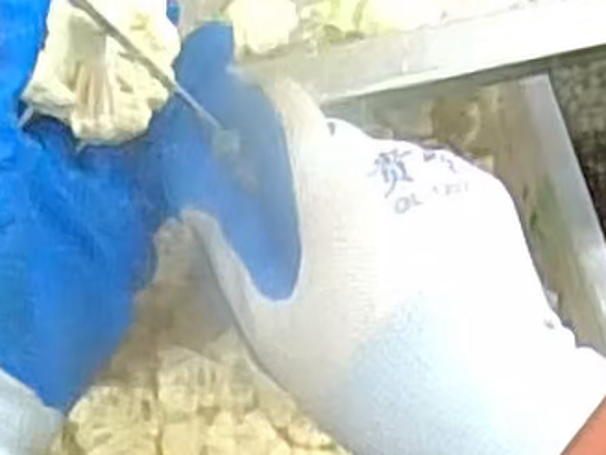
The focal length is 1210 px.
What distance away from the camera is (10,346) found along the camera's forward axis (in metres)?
0.35

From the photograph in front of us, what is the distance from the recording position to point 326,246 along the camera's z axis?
338 millimetres

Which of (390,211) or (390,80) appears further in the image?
(390,80)

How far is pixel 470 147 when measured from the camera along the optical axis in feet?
2.56

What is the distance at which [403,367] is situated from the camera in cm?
33.5

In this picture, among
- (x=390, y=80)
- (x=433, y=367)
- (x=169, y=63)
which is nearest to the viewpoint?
(x=433, y=367)

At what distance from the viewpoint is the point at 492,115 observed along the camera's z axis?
30.10 inches

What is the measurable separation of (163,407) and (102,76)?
12.94 inches

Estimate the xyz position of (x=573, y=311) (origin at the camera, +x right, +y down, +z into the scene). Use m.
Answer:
(0.155, 0.048, 0.702)

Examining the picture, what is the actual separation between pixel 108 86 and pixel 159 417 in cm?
32.9

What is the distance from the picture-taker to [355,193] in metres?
0.34

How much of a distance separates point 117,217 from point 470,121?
0.42 m

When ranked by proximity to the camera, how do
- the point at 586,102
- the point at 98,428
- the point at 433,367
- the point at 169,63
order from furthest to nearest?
the point at 586,102 → the point at 98,428 → the point at 169,63 → the point at 433,367

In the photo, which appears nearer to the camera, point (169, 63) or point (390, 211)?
point (390, 211)

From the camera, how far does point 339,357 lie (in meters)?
0.34

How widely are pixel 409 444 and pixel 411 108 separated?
1.587 ft

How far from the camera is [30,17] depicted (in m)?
0.35

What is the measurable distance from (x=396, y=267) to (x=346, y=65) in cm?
20.4

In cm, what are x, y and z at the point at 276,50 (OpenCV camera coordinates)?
(-1.3, -8.4, 57.7)

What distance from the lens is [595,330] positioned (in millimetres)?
662

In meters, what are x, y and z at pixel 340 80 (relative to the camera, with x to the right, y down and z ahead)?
(0.016, -0.062, 0.517)

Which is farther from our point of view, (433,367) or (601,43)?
(601,43)

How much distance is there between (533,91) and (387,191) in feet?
1.30
